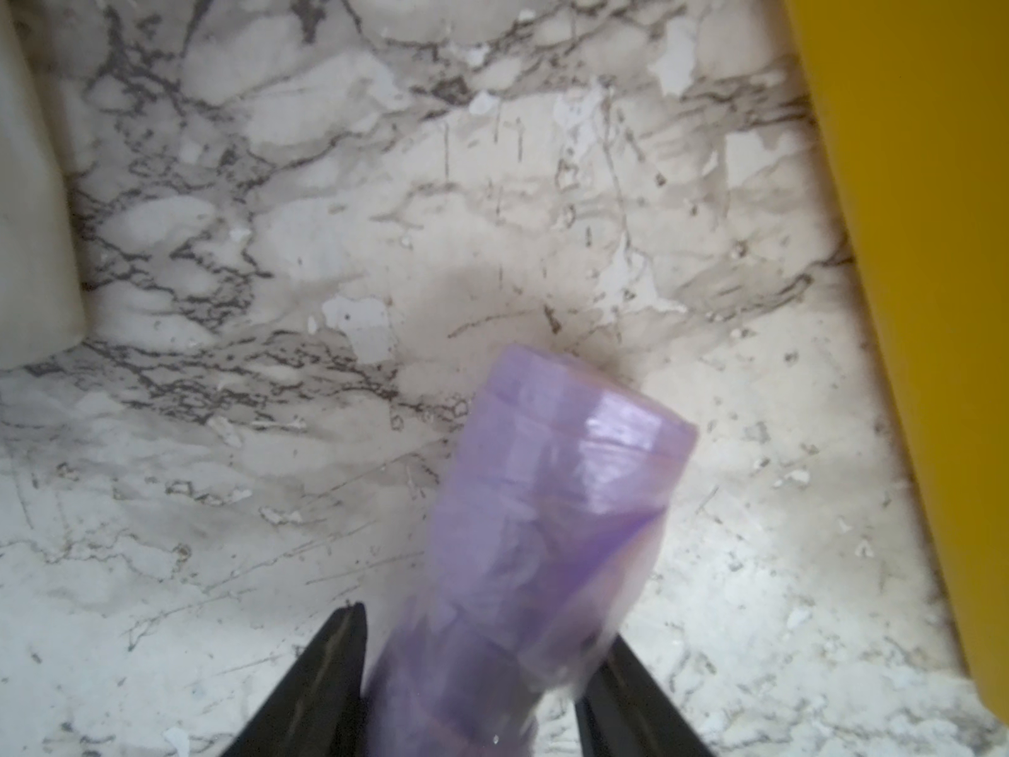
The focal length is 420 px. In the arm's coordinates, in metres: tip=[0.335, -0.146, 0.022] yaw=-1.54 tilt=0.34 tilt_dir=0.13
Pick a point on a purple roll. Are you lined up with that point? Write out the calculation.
Purple roll: pixel (542, 626)
Going straight down, the gripper lands at: (464, 599)
Error right in the image ≈ 0.014 m
Error up in the image ≈ 0.015 m, after correcting for the viewing angle (in raw pixels, the point is below the landing spot)
Image right, in the arm's axes = (cos(yaw), sin(yaw)) = (cos(-1.54), sin(-1.54)) = (0.031, -1.000)
Image up, in the arm's axes = (-sin(yaw), cos(yaw)) = (1.000, 0.031)
Move = error right × image right + error up × image up = 0.014 × (0.031, -1.000) + 0.015 × (1.000, 0.031) = (0.015, -0.014) m
New position = tip + move = (0.335, -0.146) + (0.015, -0.014) = (0.350, -0.160) m
Distance to move = √(0.015² + (-0.014)²) = 0.021 m
Lined up (within 0.02 m)? 0.021 ≥ 0.02, so no
